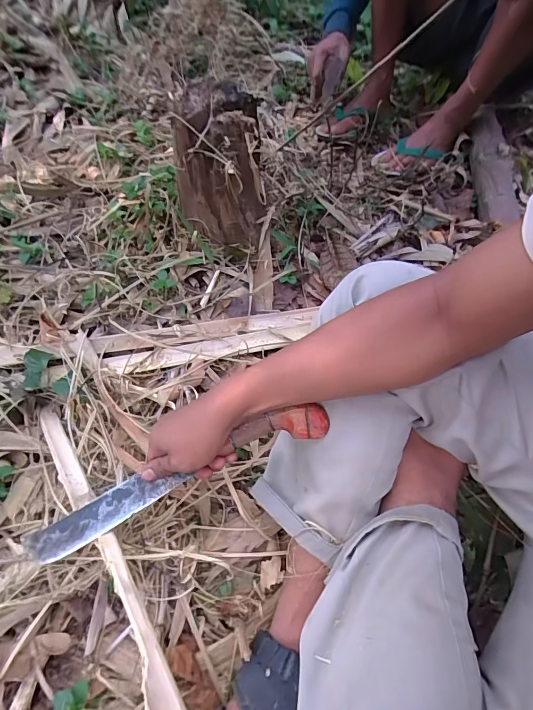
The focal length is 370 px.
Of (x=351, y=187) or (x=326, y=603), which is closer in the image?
(x=326, y=603)

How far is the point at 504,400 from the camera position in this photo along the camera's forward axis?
35.7 cm

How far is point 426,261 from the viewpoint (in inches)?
26.86

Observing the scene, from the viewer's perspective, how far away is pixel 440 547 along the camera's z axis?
0.345 meters

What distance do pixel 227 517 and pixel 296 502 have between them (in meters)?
0.123

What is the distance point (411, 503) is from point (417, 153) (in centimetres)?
74.7

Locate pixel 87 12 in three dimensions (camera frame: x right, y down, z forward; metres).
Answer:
(-0.594, -1.135, 1.229)

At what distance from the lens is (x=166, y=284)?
0.643 m

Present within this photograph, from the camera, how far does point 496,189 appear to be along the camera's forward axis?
70.4 cm

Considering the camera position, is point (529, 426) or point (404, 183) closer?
point (529, 426)

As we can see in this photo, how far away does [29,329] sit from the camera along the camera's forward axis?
66.3 cm

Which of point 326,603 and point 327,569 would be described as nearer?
point 326,603

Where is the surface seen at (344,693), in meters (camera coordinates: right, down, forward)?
(0.059, 0.255, 0.280)

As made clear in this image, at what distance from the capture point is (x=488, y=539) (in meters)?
0.460

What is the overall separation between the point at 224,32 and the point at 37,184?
1.885ft

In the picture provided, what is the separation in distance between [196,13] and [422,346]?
1.064 m

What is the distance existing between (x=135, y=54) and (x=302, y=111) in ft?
1.476

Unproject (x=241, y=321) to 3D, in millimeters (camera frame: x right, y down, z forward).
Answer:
(-43, -57, 631)

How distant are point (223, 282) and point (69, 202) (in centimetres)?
45.8

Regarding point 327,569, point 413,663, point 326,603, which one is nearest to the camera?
point 413,663

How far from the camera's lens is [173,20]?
0.955 m

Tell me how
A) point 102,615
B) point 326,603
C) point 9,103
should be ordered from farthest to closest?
point 9,103 → point 102,615 → point 326,603

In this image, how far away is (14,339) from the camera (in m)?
0.626
